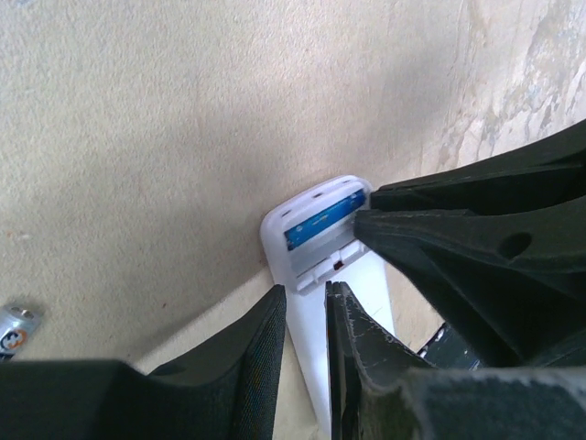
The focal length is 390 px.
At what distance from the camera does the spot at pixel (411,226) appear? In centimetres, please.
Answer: 12.9 centimetres.
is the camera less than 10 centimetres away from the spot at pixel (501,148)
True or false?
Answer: False.
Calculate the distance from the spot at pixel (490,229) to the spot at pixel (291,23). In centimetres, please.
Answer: 10.3 centimetres.
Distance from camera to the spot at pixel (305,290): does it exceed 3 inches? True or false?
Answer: True.
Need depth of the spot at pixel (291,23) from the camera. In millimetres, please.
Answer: 146 millimetres.
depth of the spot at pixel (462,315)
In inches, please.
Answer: 5.4 inches.
